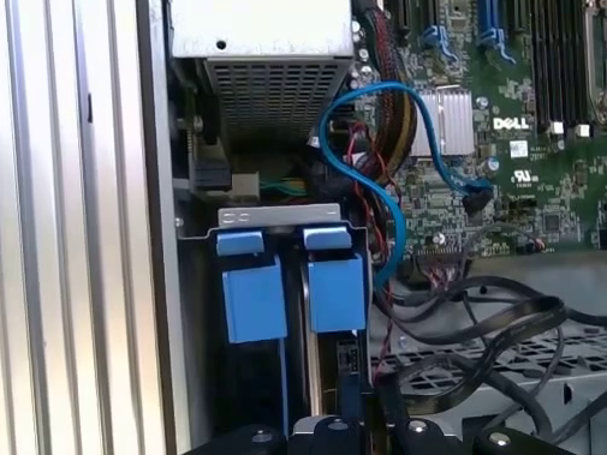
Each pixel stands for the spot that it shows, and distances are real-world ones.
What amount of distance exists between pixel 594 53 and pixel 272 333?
32.3cm

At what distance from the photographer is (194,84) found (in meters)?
0.188

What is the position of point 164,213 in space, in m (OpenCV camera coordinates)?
(-0.045, -0.004, 0.156)

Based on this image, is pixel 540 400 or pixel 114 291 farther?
pixel 114 291

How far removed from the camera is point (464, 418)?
0.236 meters

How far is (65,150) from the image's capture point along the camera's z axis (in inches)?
12.24

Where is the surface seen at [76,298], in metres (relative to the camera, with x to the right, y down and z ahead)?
(-0.144, 0.045, 0.306)

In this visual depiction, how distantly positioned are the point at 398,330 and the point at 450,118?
149mm

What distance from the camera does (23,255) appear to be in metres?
0.303

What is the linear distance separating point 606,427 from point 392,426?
0.612 feet

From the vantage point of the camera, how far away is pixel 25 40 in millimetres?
312

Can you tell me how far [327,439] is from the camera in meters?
0.102

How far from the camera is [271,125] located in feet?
0.848

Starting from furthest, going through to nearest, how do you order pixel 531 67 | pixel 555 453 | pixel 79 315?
pixel 531 67, pixel 79 315, pixel 555 453

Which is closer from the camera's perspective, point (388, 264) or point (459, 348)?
point (388, 264)

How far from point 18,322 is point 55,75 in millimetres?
158

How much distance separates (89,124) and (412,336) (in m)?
0.254

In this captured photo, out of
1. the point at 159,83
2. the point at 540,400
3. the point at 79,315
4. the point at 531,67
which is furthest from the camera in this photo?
the point at 531,67

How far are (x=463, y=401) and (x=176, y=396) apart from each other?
0.500 ft

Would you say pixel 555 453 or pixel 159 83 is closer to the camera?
pixel 555 453

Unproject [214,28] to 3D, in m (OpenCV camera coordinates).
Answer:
(-0.029, -0.066, 0.163)

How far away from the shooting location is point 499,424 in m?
0.235

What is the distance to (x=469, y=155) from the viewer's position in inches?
12.78
